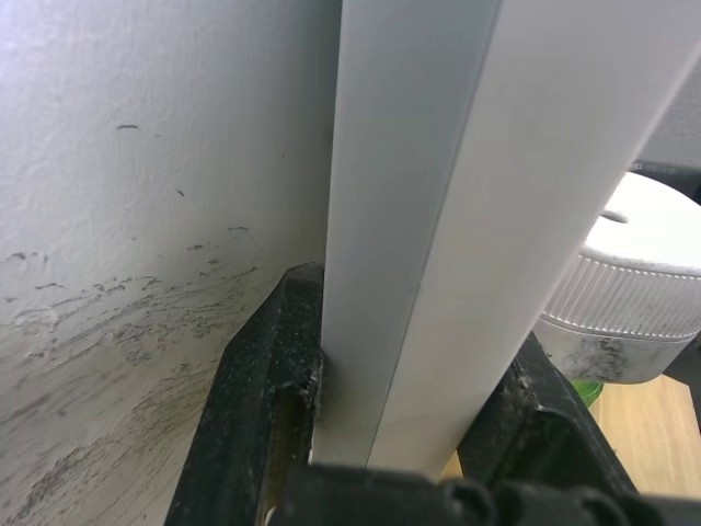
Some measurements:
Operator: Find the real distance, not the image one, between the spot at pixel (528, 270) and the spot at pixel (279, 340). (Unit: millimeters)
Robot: My estimate is 35 mm.
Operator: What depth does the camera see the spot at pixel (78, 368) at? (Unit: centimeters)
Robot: Close to 8.3 cm.
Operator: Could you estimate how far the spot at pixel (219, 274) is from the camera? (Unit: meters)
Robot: It's roughly 0.101 m from the lens.
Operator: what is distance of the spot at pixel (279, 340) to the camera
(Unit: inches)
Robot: About 2.5 in.
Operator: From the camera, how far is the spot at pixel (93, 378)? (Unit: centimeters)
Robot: Roughly 8.8 cm from the viewpoint.
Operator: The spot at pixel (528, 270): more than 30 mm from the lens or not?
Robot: Yes.
